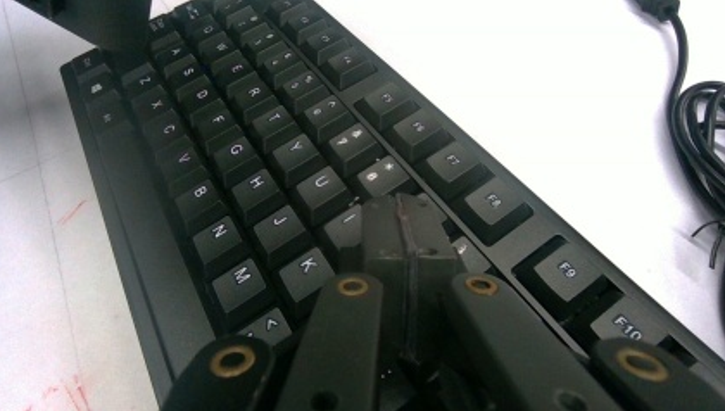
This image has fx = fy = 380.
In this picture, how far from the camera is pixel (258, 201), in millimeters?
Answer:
Depth: 127 millimeters.
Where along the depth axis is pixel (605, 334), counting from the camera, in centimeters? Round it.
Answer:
9 centimeters or so.
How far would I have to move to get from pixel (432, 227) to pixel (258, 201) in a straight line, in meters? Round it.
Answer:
It comes to 0.07 meters.
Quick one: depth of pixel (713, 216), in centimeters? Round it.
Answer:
It's about 13 centimeters away.
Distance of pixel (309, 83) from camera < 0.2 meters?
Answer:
Yes.
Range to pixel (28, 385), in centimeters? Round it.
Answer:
Pixel (28, 385) sits about 12 centimeters away.
